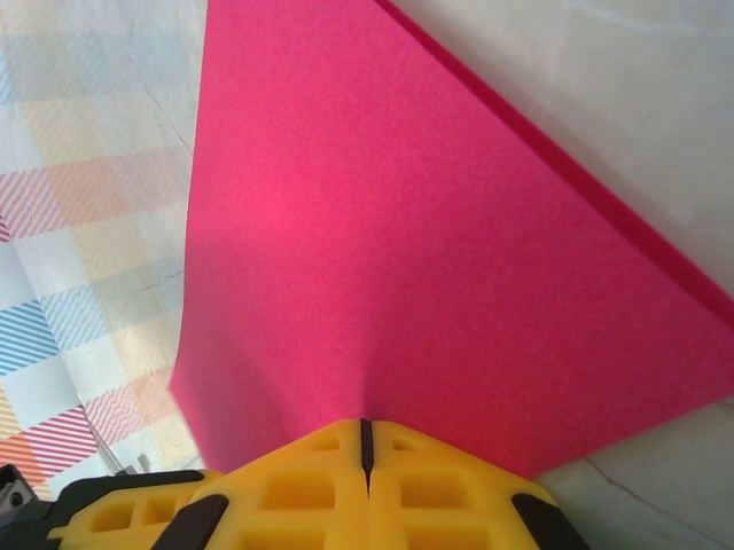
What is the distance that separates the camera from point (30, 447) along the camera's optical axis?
0.63 m

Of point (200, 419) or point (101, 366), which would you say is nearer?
point (200, 419)

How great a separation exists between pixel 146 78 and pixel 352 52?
0.08 meters

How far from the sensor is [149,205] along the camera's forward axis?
149 millimetres

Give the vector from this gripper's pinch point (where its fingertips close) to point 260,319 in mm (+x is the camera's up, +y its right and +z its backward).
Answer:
(24, -27, -22)

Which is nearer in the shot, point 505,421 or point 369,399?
point 505,421

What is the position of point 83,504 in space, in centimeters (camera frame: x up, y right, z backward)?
(-6.5, -7.9, -12.6)

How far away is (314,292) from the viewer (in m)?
0.09

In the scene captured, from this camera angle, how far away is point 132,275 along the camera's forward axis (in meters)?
0.20

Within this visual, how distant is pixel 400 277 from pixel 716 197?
0.04 meters

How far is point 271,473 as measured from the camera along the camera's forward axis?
70mm

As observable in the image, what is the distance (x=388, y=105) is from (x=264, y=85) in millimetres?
31

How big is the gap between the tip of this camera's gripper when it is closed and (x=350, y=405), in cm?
0.9

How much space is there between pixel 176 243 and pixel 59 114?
107 mm

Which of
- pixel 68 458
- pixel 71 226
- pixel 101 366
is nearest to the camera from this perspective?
pixel 71 226

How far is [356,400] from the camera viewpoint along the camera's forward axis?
0.310ft

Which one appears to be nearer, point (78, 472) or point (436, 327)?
point (436, 327)

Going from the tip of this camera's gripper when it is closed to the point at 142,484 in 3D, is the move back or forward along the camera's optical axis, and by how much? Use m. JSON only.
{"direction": "forward", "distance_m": 0.042}

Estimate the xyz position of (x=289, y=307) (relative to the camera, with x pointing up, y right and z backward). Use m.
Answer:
(-0.007, -0.016, -0.102)

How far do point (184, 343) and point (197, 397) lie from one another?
0.03 m

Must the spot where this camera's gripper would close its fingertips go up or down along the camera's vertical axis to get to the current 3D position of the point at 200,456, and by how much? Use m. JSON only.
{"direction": "down", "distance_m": 0.053}

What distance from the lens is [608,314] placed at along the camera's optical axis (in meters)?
0.05

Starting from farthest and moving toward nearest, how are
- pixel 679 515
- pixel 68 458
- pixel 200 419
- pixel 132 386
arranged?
1. pixel 68 458
2. pixel 132 386
3. pixel 200 419
4. pixel 679 515

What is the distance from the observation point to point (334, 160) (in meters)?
0.07

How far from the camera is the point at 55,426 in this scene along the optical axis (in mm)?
644

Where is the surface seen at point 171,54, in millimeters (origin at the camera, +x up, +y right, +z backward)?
(52, -44, -104)

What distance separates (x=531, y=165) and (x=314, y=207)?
0.139ft
